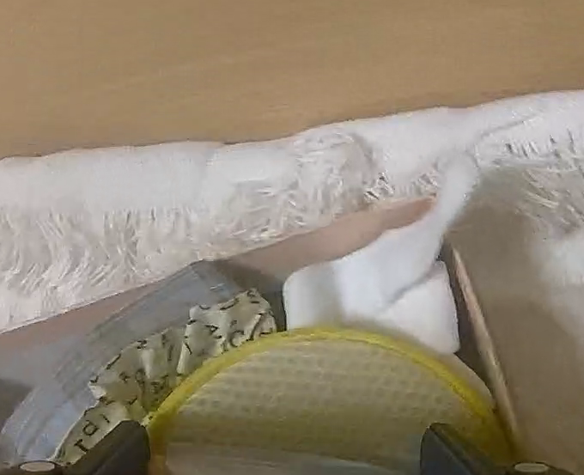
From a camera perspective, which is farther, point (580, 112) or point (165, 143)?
point (165, 143)

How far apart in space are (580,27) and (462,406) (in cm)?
13.0

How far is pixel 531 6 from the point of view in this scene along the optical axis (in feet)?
0.601

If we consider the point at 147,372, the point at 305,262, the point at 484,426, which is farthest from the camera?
the point at 305,262

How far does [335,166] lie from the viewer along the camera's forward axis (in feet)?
0.692

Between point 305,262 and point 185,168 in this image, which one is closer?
point 305,262

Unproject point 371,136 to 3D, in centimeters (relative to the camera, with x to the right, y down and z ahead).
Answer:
(2.7, -3.5, 21.6)

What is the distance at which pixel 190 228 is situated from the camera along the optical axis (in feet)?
0.763

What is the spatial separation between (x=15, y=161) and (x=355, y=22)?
0.490 ft

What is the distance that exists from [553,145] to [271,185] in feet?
0.315

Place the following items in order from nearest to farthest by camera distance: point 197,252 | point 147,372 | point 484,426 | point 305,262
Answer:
point 484,426 < point 147,372 < point 305,262 < point 197,252

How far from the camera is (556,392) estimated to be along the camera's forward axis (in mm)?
189

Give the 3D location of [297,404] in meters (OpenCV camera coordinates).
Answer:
(0.001, 0.036, 0.137)

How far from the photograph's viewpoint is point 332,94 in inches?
8.73

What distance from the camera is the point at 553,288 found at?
8.09 inches

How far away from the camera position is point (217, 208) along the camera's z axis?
0.758ft

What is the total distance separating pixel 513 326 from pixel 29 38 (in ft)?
0.653

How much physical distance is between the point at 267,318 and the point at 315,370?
1.77 inches

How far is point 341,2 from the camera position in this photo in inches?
7.64

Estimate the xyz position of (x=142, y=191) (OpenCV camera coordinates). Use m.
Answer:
(-0.057, -0.018, 0.241)

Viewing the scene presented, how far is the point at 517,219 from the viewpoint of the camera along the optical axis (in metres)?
0.196

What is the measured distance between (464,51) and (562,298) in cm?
8.8

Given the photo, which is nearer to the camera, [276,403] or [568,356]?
[276,403]
